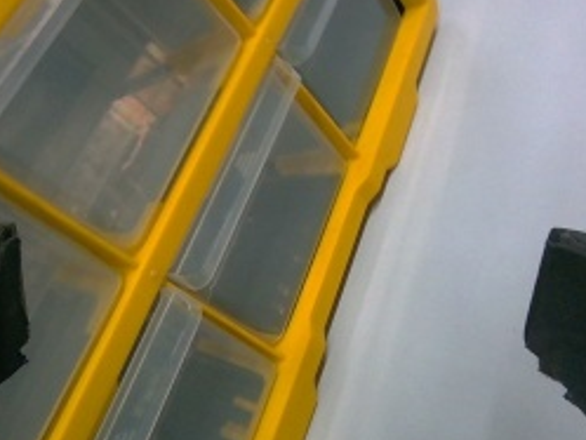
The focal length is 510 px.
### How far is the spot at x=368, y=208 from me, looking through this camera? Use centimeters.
30.2

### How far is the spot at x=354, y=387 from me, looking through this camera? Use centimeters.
24.5

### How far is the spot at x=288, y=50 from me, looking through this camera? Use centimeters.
24.6

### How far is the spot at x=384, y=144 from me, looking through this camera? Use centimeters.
29.7

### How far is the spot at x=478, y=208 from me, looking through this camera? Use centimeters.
26.2

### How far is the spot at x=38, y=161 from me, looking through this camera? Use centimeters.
16.3

